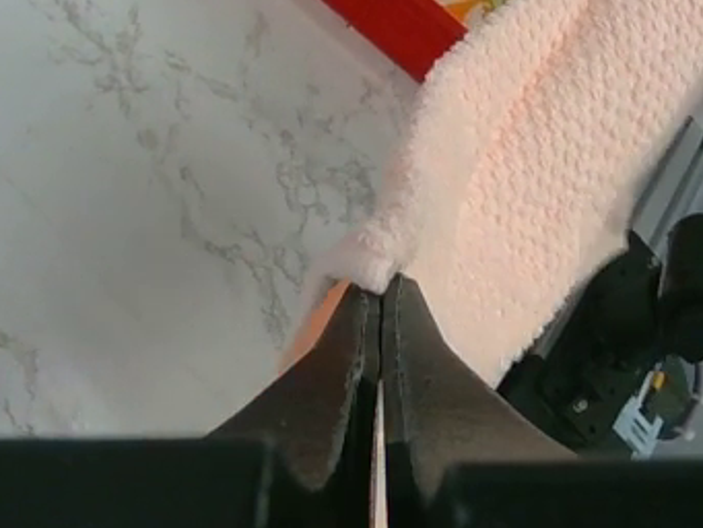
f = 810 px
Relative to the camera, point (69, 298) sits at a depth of 439 millimetres.
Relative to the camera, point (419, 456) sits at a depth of 73 millimetres.
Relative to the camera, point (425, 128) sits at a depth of 177 millimetres.
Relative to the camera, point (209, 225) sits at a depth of 494 millimetres.
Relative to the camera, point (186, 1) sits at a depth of 537 millimetres.
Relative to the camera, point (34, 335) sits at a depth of 425 millimetres.
